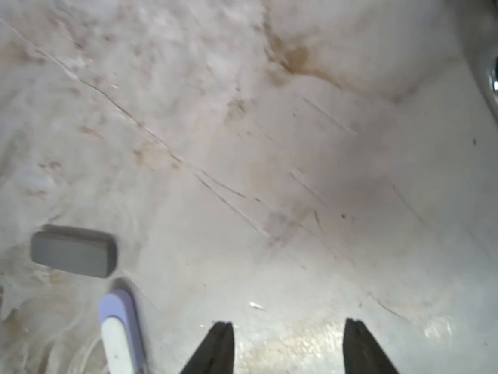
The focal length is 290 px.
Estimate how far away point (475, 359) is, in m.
0.127
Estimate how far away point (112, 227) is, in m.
0.166
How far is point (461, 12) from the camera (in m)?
0.124
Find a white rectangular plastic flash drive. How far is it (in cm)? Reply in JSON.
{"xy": [116, 308], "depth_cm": 15.7}
